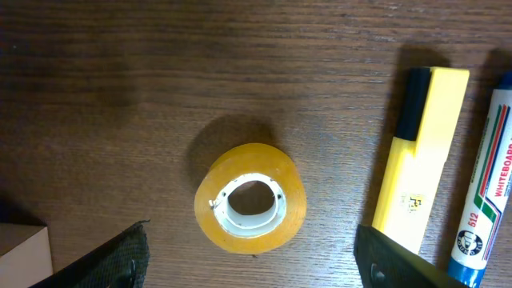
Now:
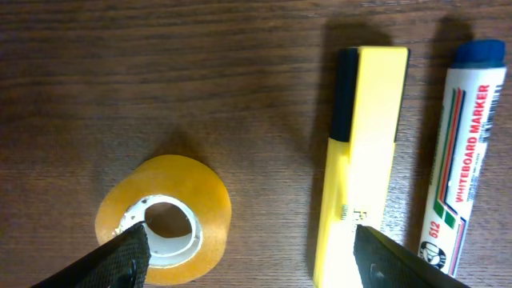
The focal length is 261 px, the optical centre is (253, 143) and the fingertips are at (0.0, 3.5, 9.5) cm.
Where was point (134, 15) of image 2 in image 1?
[249, 27]
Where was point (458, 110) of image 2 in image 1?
[503, 121]
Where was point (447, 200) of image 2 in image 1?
[487, 194]
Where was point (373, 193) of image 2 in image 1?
[427, 184]
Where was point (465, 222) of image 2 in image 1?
[500, 214]
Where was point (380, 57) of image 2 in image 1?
[448, 76]
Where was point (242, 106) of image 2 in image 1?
[324, 106]
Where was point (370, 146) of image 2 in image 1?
[431, 146]
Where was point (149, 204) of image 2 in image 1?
[242, 182]
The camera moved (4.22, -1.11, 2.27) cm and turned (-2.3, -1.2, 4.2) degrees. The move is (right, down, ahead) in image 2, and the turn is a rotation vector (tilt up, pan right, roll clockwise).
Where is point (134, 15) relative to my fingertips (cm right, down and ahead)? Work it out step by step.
Same point in image 1: (249, 27)
Lens distortion: small
Without the rotation = (249, 27) rotated by (2.3, 1.2, -4.2) degrees = (245, 15)
Parallax in x = 245 - 134 = 111 px
Pixels from centre = 245 - 253 = -8 px
Depth = (focal length × move right - pixels from centre × move ahead) / parallax = (261 × 4.22 - (-8) × 2.27) / 111 = (1101.42 - (-18.16)) / 111 = 1119.58 / 111 = 10.1 cm
Right of the camera = (x - centre x) × depth / focal length = (134 - 253) × 10.1 / 261 = -4.6 cm
Down from the camera = (y - centre y) × depth / focal length = (15 - 143) × 10.1 / 261 = -5.0 cm
Offset = (right, down, depth) - fingertips = (-4.6, -5.0, 10.1) - (0.0, 3.5, 9.5) = (-4.6, -8.5, 0.6) cm
Between the fingers? no
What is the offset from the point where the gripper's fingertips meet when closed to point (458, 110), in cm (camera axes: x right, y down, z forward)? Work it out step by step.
Same point in image 1: (503, 121)
Lens distortion: small
Without the rotation = (503, 121) rotated by (2.3, 1.2, -4.2) degrees = (512, 91)
Parallax in x = 512 - 458 = 54 px
Pixels from centre = 512 - 253 = 259 px
Depth = (focal length × move right - pixels from centre × move ahead) / parallax = (261 × 4.22 - 259 × 2.27) / 54 = (1101.42 - 587.93) / 54 = 513.49 / 54 = 9.5 cm
Right of the camera ≈ 7.6 cm
Down from the camera ≈ -1.2 cm
Offset = (right, down, depth) - fingertips = (7.6, -1.2, 9.5) - (0.0, 3.5, 9.5) = (7.6, -4.7, 0.0) cm
Between the fingers? no
